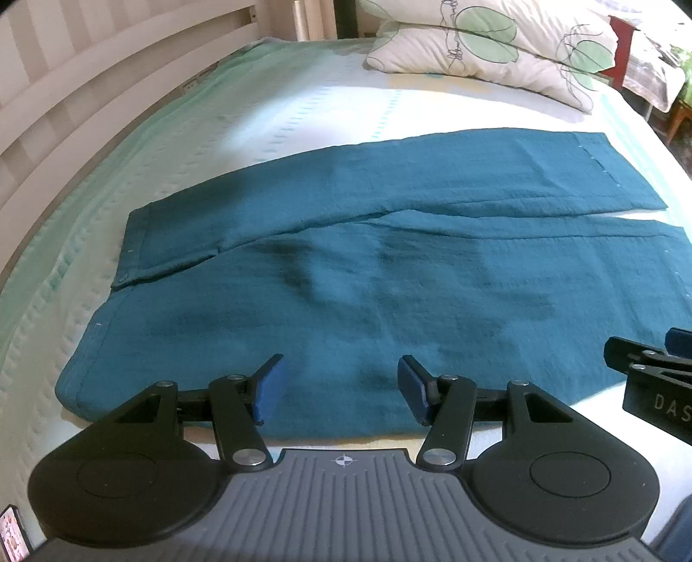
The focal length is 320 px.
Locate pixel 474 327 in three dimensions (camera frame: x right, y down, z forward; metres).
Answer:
(0.111, 0.034, 0.246)

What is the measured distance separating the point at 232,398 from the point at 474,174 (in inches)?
15.01

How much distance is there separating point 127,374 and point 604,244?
515 mm

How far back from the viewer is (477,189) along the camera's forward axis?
0.333m

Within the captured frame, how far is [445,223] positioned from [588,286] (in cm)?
16.9

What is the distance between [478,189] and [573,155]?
0.791ft

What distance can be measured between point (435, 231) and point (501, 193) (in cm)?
10.6

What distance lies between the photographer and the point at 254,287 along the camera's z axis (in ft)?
0.903

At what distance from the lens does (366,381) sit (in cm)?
22.6

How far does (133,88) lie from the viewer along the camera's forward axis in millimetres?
476

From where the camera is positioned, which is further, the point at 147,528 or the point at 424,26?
the point at 424,26

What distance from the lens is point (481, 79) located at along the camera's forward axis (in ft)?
1.948

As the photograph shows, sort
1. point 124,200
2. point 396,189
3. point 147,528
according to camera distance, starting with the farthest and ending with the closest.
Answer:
point 124,200, point 396,189, point 147,528

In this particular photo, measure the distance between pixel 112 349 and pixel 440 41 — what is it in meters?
0.797

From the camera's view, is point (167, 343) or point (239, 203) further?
point (239, 203)

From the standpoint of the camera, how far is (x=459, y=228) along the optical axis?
308 millimetres

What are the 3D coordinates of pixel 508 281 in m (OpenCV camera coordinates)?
(0.156, -0.005, 0.269)

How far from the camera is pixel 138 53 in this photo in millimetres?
443

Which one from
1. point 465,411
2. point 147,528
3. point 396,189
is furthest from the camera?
point 396,189

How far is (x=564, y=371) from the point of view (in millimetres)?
214

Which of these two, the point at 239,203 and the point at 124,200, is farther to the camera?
the point at 124,200

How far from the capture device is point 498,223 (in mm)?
310

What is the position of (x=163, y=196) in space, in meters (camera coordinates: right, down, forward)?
(-0.272, -0.139, 0.427)
